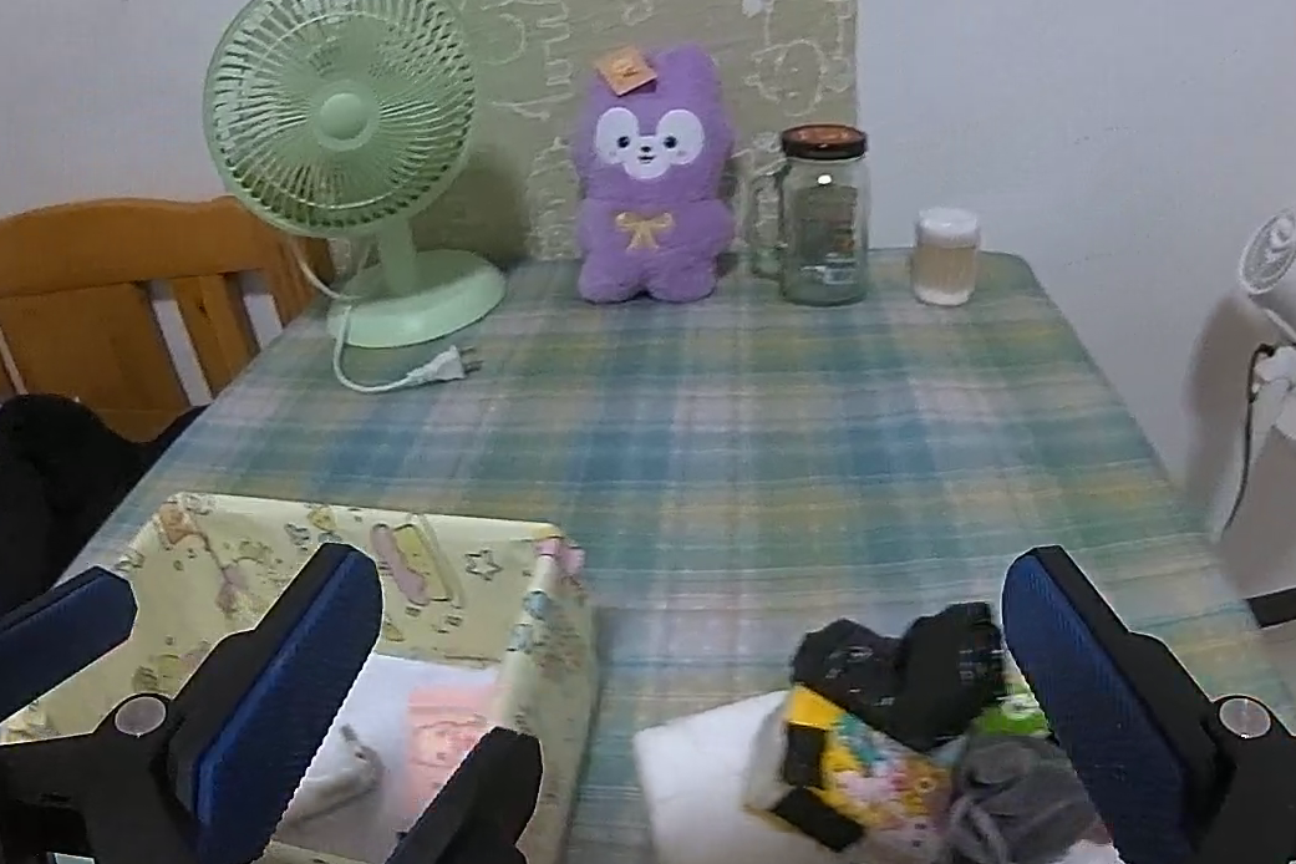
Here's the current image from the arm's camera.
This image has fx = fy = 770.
**Which horizontal direction in the image must a gripper holding the green desk fan go to deliver it to the purple plush, left or right?**
Right.

**Which side of the green desk fan, left or right as the camera sees it, would you poke so that it slides farther from the purple plush?**
Right.

